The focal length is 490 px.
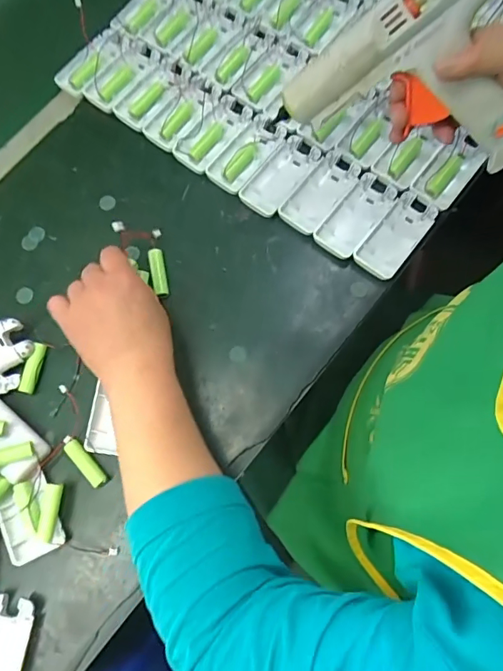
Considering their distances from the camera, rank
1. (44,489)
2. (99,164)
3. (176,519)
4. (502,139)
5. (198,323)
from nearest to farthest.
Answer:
(176,519) < (502,139) < (44,489) < (198,323) < (99,164)

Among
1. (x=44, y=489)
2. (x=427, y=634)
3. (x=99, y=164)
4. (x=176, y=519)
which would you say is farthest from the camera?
(x=99, y=164)

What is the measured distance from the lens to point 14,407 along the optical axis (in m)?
0.480

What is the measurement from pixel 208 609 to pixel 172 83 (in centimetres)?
57.0

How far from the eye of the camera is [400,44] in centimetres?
37.1

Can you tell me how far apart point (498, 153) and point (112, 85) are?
44.3 centimetres

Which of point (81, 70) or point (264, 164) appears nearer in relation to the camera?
point (264, 164)

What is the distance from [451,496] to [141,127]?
1.680ft

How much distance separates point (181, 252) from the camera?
1.710 feet

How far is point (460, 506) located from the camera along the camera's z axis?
0.834 feet

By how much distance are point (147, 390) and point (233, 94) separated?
385mm

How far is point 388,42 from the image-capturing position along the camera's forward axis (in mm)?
372

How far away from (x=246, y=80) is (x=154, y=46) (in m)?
0.153

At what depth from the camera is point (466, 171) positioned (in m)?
0.502

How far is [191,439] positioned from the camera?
376mm

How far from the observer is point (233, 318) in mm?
503

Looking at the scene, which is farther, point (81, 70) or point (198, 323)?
point (81, 70)

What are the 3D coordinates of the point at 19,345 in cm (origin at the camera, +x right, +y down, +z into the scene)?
(-22.5, 0.9, 47.1)

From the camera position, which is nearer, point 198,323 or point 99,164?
point 198,323

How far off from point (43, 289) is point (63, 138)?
0.193 meters

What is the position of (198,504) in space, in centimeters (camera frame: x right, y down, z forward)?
(-3.8, 12.0, 34.6)

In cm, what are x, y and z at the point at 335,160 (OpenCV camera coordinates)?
(9.0, -18.8, 52.4)

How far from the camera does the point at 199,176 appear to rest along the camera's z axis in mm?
542
